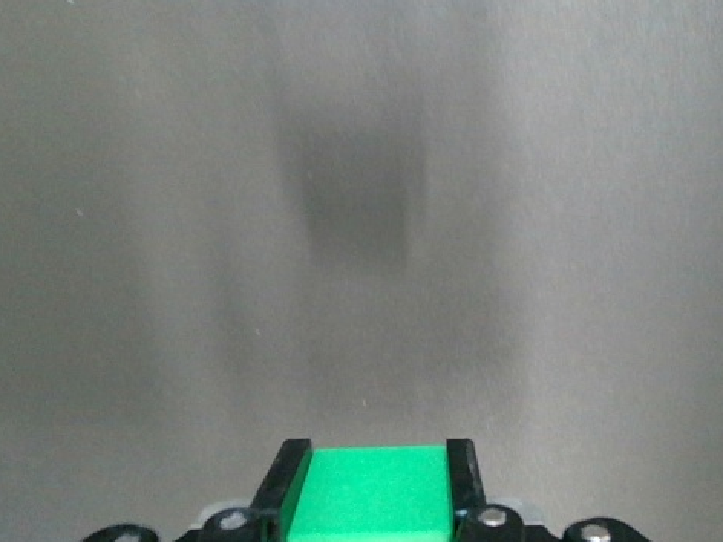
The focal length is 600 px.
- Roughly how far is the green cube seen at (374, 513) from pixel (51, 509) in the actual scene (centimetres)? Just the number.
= 22.7
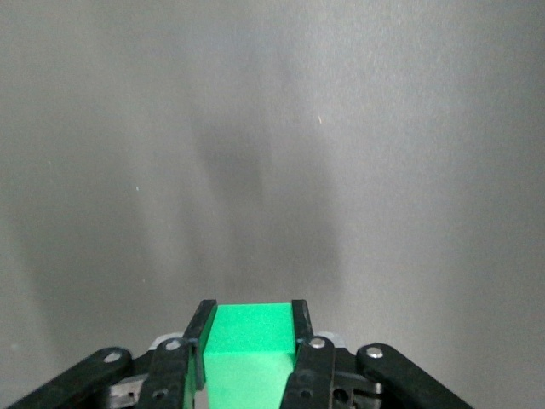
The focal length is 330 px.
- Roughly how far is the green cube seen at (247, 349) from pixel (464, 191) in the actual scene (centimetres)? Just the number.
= 18.7
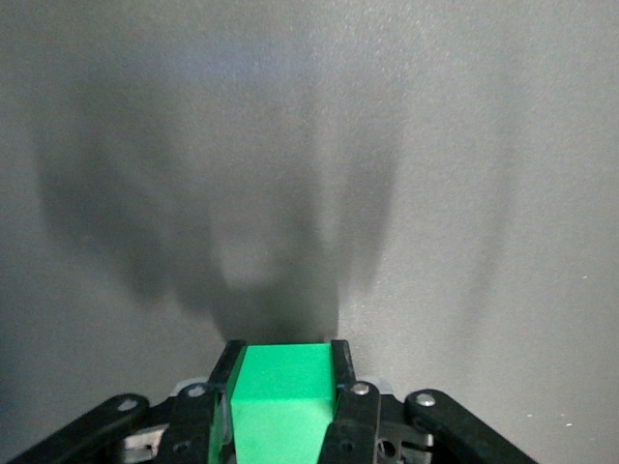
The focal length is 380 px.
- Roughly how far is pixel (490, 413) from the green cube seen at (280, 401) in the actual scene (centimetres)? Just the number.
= 12.8
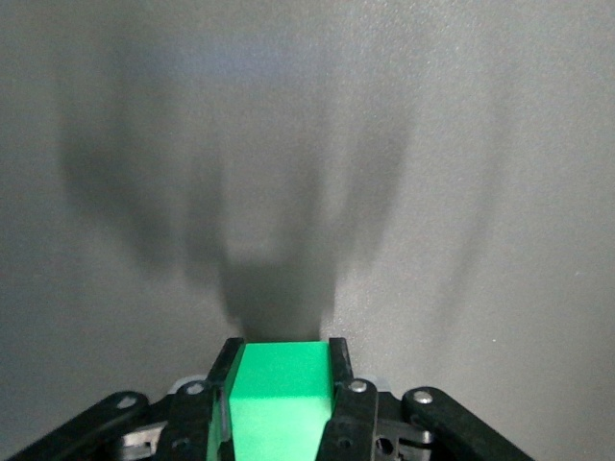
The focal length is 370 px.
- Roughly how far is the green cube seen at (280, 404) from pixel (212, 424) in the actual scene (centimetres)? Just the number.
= 2.7
